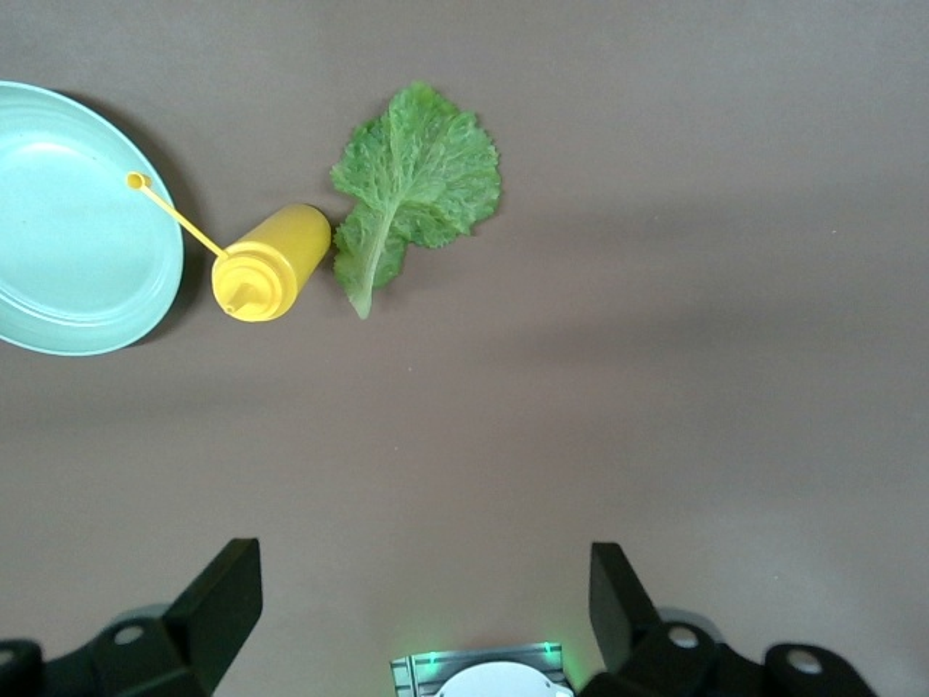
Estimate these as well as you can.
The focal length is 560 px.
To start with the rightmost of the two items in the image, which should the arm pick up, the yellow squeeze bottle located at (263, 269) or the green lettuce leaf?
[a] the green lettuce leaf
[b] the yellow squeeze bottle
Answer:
[a] the green lettuce leaf
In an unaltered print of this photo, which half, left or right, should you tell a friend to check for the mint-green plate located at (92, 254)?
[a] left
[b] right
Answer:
[a] left
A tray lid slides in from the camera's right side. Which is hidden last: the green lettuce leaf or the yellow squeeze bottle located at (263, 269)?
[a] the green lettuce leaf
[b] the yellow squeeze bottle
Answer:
[b] the yellow squeeze bottle
